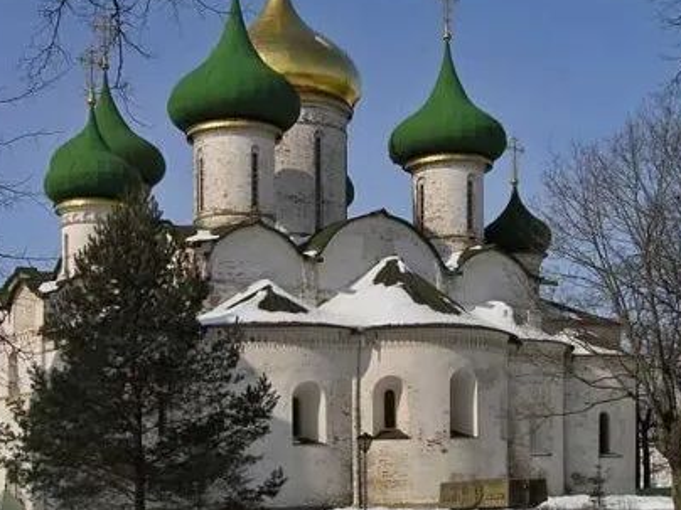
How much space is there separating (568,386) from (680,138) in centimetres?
1440

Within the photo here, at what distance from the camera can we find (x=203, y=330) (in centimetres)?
2071

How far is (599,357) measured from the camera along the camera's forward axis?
35460 mm

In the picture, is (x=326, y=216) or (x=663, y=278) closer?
(x=663, y=278)

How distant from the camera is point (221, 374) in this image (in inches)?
819

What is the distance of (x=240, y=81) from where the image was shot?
32.3 meters

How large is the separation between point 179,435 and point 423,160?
712 inches

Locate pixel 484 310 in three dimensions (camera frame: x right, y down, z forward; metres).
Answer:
(3.65, 1.40, 35.06)

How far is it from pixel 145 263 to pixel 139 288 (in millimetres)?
383

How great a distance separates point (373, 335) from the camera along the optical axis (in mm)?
29826

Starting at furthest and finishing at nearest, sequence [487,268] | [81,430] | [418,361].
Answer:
1. [487,268]
2. [418,361]
3. [81,430]

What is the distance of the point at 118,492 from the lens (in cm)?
2040

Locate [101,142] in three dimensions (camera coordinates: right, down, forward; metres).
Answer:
(-6.09, -2.88, 34.95)

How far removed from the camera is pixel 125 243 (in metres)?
20.3

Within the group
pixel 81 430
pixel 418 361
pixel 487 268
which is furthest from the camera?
pixel 487 268

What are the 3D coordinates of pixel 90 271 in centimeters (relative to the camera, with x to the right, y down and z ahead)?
(-370, 25, 2034)

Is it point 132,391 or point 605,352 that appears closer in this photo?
point 132,391

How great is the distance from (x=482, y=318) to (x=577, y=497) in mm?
4847

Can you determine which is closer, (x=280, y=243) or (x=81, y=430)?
(x=81, y=430)

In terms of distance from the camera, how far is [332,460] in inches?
1153

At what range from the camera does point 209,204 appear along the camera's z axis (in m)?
32.6

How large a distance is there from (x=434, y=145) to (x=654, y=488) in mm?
13697

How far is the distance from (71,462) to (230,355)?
2878 millimetres
